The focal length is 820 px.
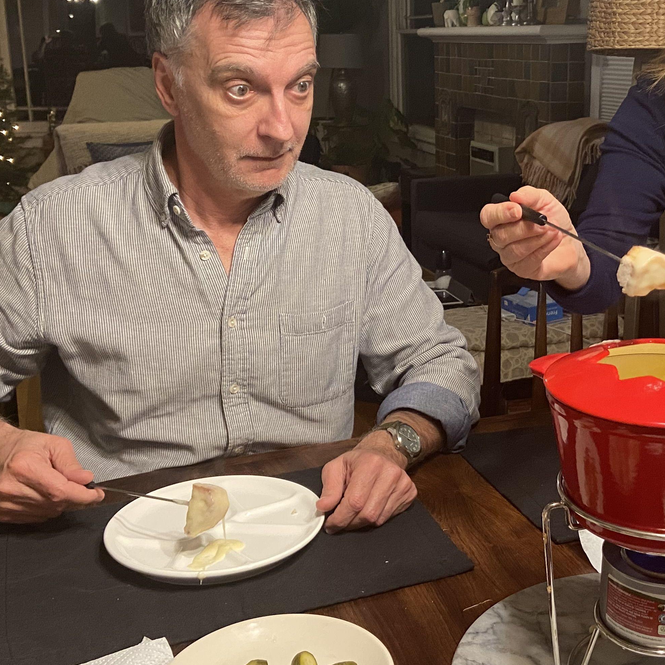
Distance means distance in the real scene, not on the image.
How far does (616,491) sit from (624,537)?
33 millimetres

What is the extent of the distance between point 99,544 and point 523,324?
2.22 feet

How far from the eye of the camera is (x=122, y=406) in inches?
43.7

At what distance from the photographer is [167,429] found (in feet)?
3.67

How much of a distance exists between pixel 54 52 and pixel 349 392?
0.60m

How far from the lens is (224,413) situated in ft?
3.64

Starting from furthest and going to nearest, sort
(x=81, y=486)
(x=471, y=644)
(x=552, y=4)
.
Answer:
(x=552, y=4)
(x=81, y=486)
(x=471, y=644)

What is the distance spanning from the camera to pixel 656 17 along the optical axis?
0.90m

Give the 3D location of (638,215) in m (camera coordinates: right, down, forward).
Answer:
(0.36, -0.14, 0.93)

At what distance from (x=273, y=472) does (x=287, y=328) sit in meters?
0.23

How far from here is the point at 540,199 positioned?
0.77 metres

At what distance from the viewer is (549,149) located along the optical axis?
1.08 metres

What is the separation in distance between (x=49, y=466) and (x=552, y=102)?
2.48 feet

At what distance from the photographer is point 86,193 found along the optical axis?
1106mm

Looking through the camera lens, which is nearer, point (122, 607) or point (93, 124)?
point (122, 607)

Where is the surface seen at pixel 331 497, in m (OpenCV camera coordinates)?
(0.00, 0.16, 0.84)

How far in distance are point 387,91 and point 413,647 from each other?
64 centimetres

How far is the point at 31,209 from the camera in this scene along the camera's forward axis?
1106mm

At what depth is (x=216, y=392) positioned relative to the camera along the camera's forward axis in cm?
110

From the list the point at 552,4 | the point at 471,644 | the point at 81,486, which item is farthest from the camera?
the point at 552,4

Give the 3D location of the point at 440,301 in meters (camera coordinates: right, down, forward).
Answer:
(0.15, -0.04, 1.15)

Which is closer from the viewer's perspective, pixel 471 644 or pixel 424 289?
pixel 471 644

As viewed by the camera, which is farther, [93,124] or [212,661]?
[93,124]
